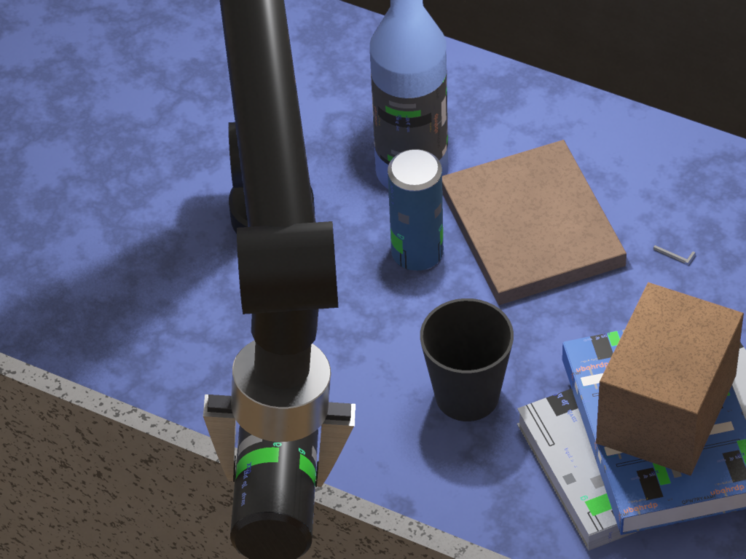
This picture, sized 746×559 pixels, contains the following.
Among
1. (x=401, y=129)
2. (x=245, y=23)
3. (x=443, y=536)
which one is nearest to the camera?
(x=245, y=23)

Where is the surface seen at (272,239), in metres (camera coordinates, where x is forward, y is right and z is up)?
(1.987, -0.074, 0.030)

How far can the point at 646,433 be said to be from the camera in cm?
245.9

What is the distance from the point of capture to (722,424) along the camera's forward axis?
99.05 inches

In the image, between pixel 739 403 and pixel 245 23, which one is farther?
pixel 739 403

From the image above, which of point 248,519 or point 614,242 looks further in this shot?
point 614,242

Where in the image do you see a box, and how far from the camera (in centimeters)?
(532, 222), 271.9 centimeters

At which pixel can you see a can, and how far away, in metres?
(416, 209), 2.632 metres

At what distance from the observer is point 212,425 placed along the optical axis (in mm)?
2130

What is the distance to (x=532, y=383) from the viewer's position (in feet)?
8.599

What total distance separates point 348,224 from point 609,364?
0.417 m

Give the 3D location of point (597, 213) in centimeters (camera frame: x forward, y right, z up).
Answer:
(272.4, 22.8, 6.7)

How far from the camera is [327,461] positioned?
2163 millimetres

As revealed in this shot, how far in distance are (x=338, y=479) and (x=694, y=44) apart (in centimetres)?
91.3

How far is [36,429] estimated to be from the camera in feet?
7.923

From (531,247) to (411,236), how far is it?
0.414 feet

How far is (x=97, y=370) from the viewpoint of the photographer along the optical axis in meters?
2.648

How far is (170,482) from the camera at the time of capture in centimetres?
236.8

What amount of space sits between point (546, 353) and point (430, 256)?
15.7cm
